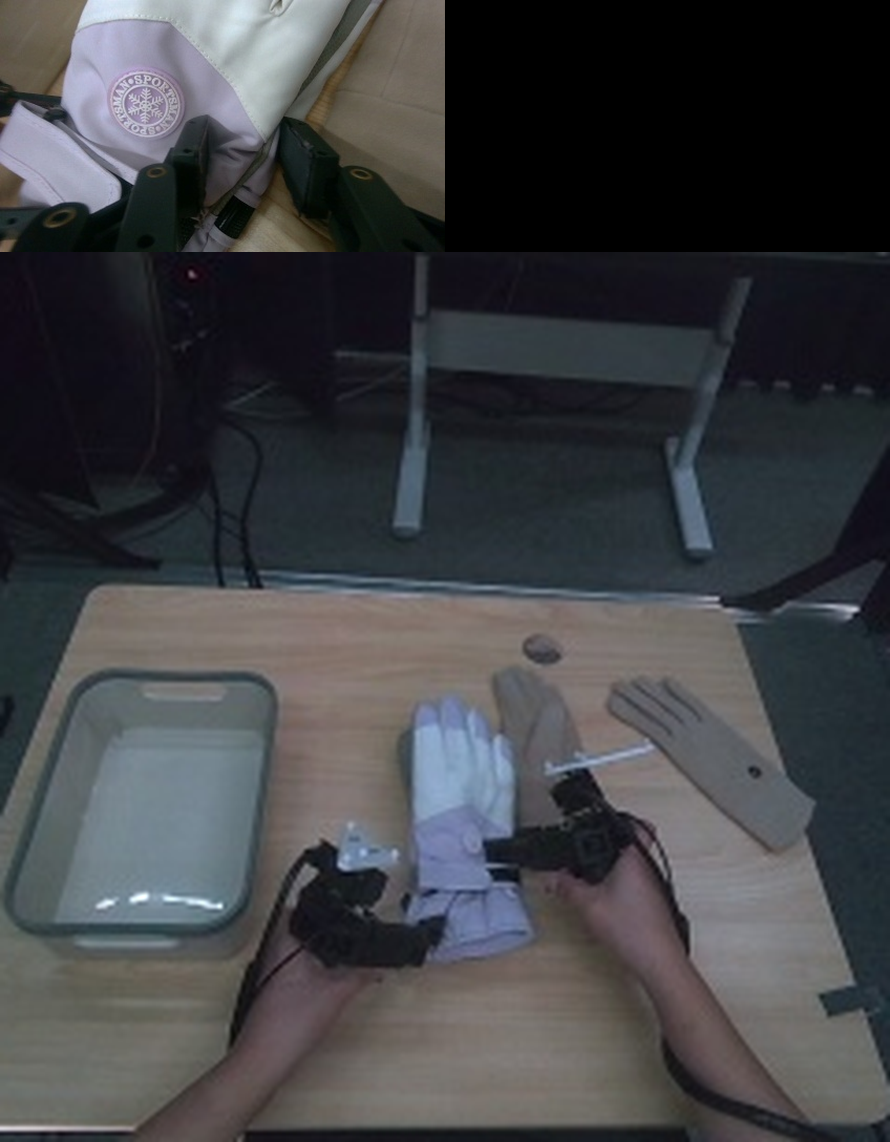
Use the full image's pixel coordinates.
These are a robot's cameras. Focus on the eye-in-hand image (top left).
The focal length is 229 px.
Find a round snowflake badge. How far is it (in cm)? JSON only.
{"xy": [146, 103], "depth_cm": 9.7}
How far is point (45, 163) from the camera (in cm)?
11.5
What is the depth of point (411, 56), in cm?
10.1
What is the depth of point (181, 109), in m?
0.098
